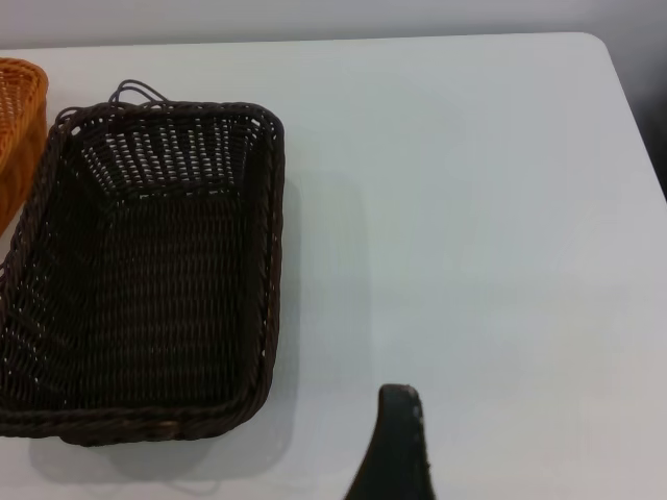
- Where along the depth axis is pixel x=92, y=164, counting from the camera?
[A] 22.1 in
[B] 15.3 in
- A
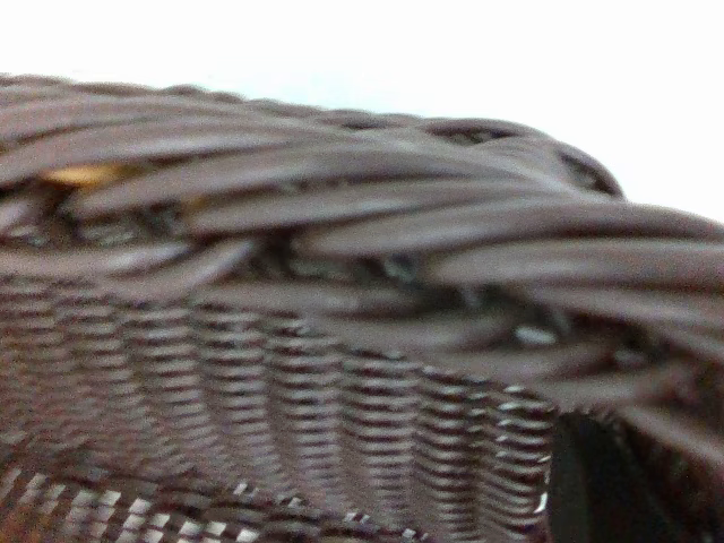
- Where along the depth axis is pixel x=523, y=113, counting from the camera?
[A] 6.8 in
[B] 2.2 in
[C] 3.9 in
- A
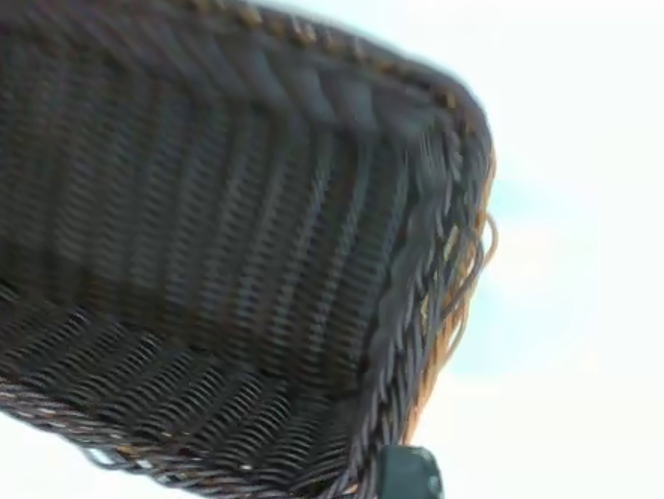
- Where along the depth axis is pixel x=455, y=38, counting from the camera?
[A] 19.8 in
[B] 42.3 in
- A
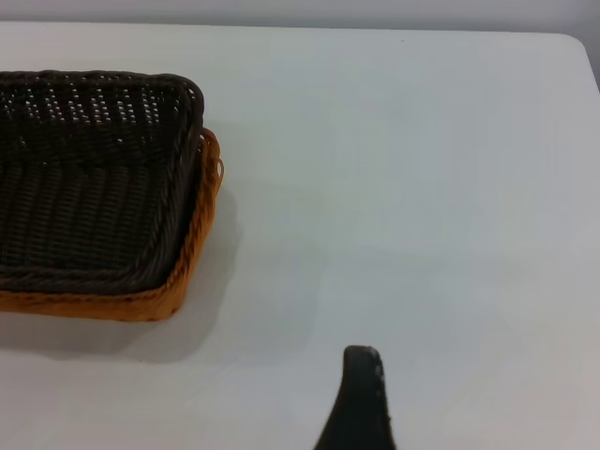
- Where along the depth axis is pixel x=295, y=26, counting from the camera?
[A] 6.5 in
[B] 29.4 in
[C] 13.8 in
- B
